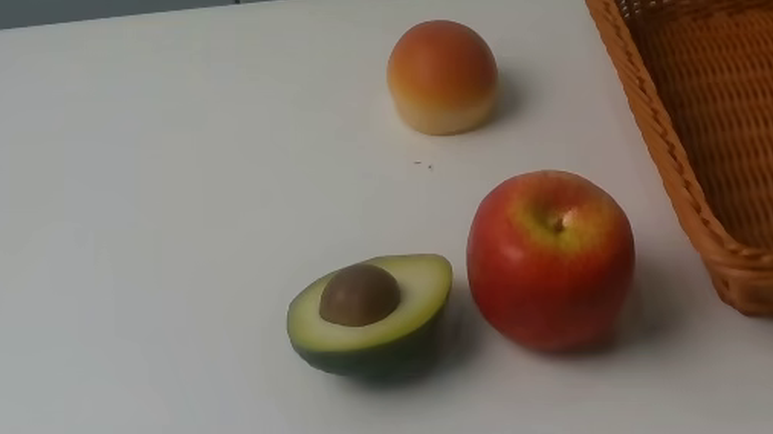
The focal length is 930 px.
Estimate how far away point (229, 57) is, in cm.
62.1
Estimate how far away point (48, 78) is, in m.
0.607
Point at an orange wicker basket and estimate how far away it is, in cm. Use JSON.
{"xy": [761, 89], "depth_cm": 57.5}
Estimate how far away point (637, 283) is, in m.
0.493
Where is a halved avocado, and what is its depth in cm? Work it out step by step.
Location: (371, 314)
Endpoints: (289, 316), (442, 316)
Size in the image = 442 - 289 = 153 px
Actual size ≈ 7.3 cm
Depth = focal length * actual size / size in the image = 930 * 7.3 / 153 = 44.4 cm
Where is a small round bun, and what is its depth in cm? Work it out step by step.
Location: (443, 74)
Endpoints: (443, 20), (443, 135)
Size in the image = 135 - 20 = 115 px
Actual size ≈ 6.7 cm
Depth = focal length * actual size / size in the image = 930 * 6.7 / 115 = 54.2 cm
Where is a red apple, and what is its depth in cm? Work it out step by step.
Location: (550, 257)
Endpoints: (551, 171), (551, 352)
Size in the image = 352 - 171 = 181 px
Actual size ≈ 8.7 cm
Depth = focal length * actual size / size in the image = 930 * 8.7 / 181 = 44.7 cm
